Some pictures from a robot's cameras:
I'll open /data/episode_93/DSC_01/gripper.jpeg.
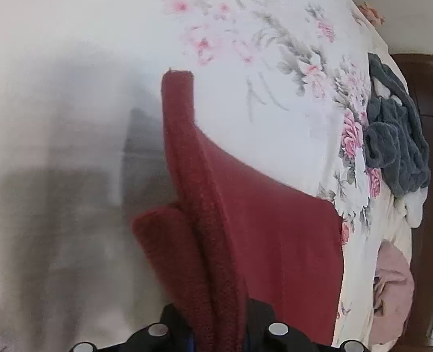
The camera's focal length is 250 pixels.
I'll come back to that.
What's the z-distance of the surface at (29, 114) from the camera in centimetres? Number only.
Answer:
14.5
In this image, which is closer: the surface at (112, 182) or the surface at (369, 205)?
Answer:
surface at (112, 182)
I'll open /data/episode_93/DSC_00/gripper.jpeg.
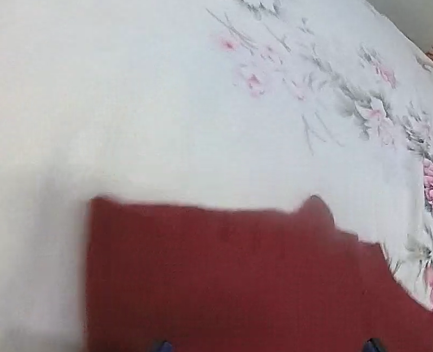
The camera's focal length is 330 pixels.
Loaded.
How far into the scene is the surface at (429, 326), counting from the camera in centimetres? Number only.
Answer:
33.0
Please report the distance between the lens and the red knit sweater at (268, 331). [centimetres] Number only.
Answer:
21.7
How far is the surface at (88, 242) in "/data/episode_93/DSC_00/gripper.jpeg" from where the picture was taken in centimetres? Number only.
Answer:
19.0
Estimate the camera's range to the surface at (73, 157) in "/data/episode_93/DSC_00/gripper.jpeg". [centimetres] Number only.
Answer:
21.9
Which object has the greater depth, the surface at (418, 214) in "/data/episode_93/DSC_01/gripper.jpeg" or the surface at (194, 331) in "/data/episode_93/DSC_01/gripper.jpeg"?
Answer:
surface at (418, 214) in "/data/episode_93/DSC_01/gripper.jpeg"
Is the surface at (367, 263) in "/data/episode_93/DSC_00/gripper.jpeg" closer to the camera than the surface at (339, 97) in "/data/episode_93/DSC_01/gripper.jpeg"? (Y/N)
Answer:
Y
